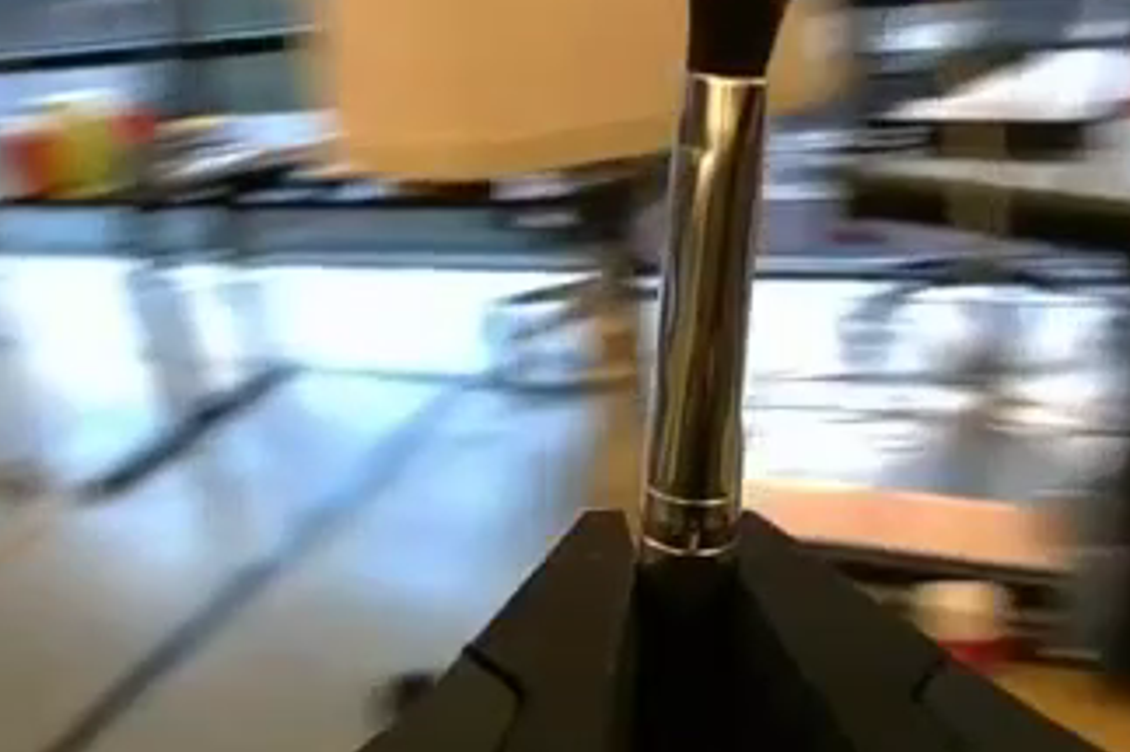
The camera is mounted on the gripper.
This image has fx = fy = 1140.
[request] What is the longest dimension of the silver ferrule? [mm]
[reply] about 36 millimeters
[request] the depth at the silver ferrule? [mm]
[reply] about 88 millimeters
